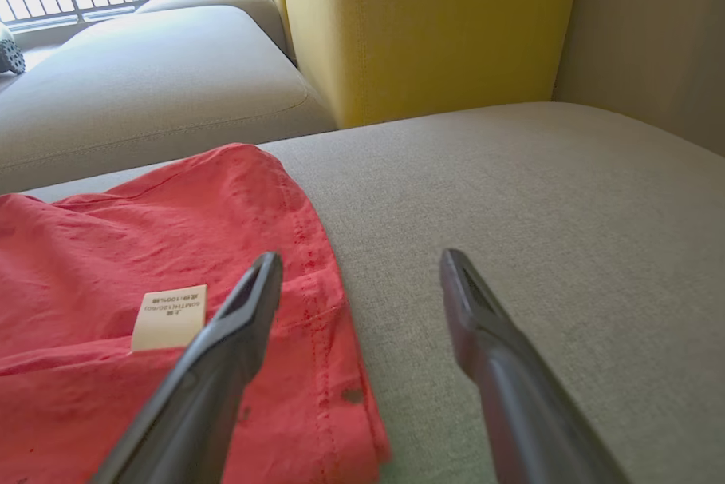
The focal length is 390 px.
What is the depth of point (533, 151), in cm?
30.1
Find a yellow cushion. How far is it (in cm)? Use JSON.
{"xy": [426, 4], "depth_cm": 46.0}
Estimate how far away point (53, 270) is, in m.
0.201
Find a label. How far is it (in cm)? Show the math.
Position in the image: (168, 319)
Edge pixels: (135, 322), (205, 314)
Size in pixels = √((205 − 135)² + (322 − 314)²) = 70 px
Real size ≈ 2.8 cm
Distance from the camera = focal length × real size ÷ size in pixels = 390 × 2.8 ÷ 70 = 15.6 cm
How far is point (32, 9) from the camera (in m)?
3.117
